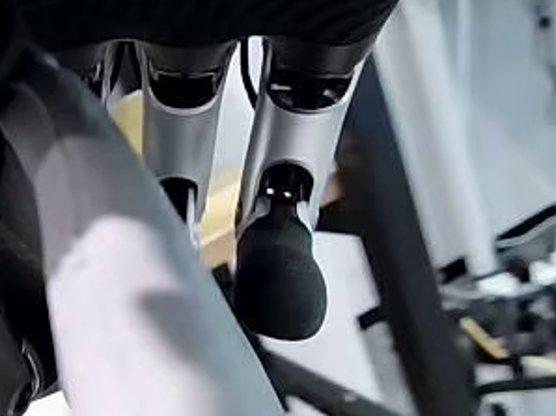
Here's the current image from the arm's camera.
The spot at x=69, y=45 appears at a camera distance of 8.2cm.
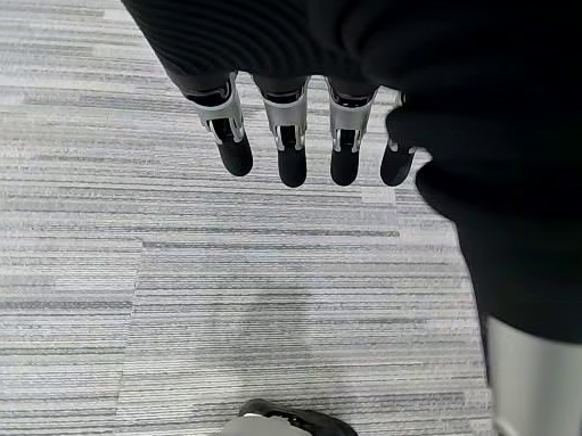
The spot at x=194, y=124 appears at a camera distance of 67.5cm.
